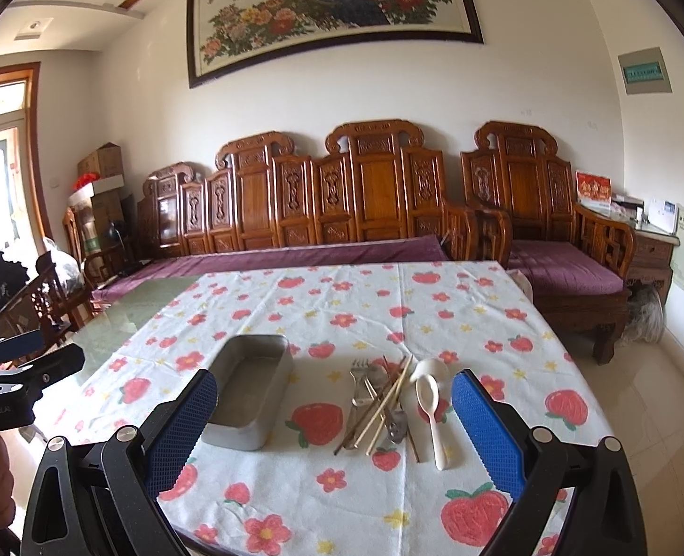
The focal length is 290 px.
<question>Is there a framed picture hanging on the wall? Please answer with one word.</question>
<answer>Yes</answer>
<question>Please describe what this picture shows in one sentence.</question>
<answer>A robotic gripper with blue pads is positioned before a table covered with a strawberry-patterned cloth, on which a grey tray and assorted utensils rest, with carved wooden seating behind it.</answer>
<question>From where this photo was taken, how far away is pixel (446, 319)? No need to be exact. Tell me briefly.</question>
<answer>From the viewpoint of this photo, pixel (446, 319) is 57 cm away.</answer>
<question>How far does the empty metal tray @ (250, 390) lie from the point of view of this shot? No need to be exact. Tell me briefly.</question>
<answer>The camera is separated from the empty metal tray @ (250, 390) by 44 cm.</answer>
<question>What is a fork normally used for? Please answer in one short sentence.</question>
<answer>A fork is normally used for picking up and eating food.</answer>
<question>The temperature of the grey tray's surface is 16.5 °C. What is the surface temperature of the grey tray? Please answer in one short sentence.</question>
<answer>The surface temperature of the grey tray is 16.5 °C.</answer>
